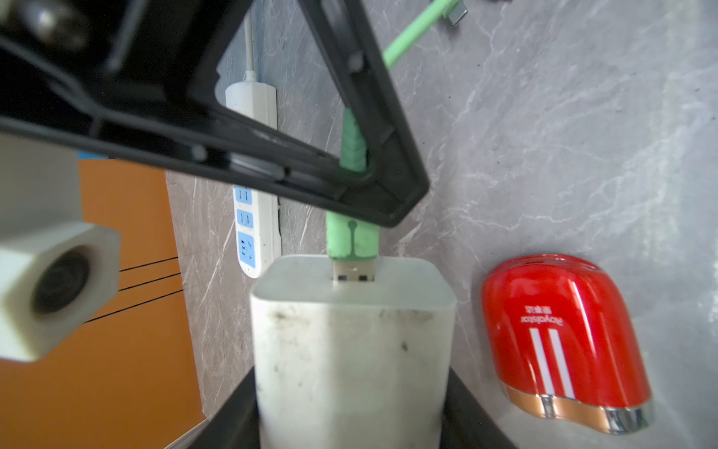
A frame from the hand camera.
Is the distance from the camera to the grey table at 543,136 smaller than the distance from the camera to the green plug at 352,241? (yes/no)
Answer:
no
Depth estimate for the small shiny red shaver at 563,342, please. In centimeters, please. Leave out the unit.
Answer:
10.7
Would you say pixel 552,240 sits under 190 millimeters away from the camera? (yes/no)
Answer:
yes
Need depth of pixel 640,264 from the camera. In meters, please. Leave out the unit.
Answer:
0.112
